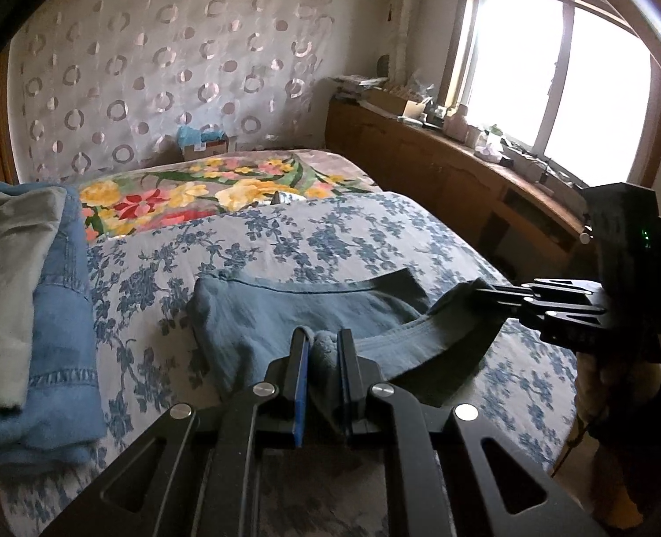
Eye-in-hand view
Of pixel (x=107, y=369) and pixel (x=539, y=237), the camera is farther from pixel (x=539, y=237).
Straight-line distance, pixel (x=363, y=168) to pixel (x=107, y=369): 6 ft.
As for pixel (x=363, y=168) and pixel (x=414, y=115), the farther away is pixel (x=363, y=168).
